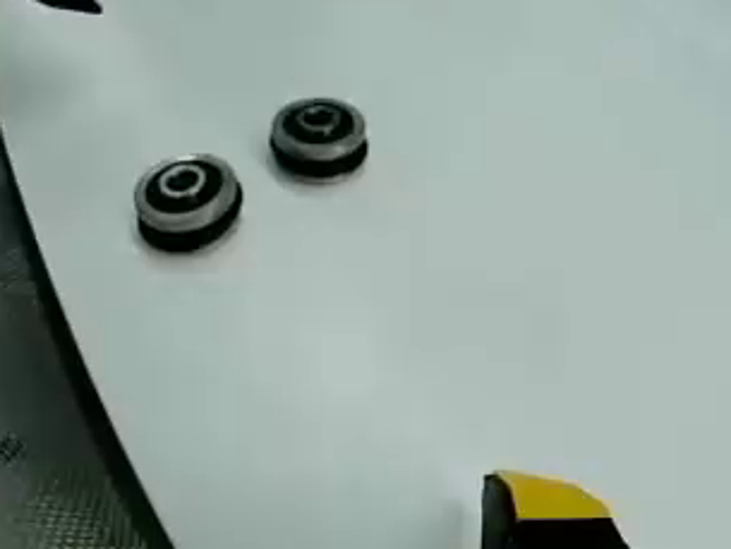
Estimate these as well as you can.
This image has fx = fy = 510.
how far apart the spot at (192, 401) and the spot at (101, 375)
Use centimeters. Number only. 3.5
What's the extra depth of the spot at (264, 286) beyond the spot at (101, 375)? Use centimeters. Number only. 2.8
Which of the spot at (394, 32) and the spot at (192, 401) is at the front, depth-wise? spot at (192, 401)
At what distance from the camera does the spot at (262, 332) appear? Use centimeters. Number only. 17.4
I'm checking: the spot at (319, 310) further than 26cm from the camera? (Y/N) N
